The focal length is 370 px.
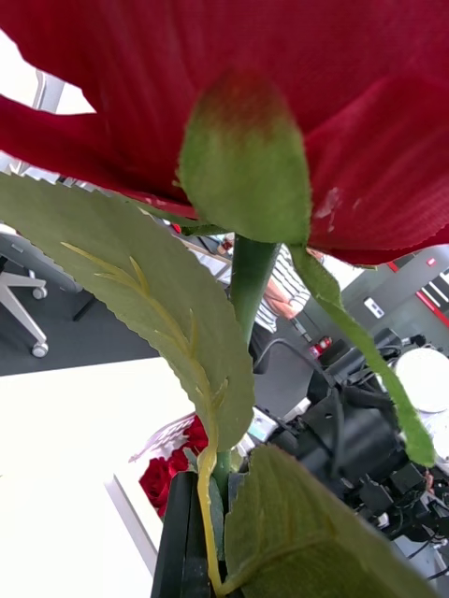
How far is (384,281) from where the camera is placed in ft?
17.78

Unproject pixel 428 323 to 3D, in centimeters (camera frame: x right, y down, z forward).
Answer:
(292.1, 34.8, 515.5)

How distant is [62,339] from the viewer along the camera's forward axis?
5.953 ft

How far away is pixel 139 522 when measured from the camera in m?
0.57

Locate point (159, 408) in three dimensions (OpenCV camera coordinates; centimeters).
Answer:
(-13.8, 24.2, 80.6)

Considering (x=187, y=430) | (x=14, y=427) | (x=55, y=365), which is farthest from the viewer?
(x=55, y=365)

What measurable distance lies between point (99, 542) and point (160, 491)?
106 mm

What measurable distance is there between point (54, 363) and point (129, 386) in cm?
105.3

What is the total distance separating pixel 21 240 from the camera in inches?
49.27

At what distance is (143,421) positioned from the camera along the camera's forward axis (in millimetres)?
741

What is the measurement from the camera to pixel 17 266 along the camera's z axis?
185.9 cm

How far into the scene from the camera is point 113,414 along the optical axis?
0.69 metres

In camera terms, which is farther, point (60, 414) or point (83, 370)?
point (83, 370)

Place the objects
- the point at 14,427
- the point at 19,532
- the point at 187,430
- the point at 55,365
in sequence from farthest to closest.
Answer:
the point at 55,365 > the point at 187,430 > the point at 14,427 > the point at 19,532

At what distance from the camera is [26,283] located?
177.0 centimetres

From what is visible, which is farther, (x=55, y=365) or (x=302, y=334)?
(x=302, y=334)

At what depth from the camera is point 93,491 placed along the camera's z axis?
0.55 meters

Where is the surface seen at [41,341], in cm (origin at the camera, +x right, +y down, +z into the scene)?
(-79.5, 18.7, 160.7)

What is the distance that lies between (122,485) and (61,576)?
137 mm

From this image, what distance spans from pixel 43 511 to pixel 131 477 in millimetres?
130

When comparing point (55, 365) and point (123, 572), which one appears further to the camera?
point (55, 365)

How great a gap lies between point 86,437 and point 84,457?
0.04m

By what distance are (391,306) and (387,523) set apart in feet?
16.52
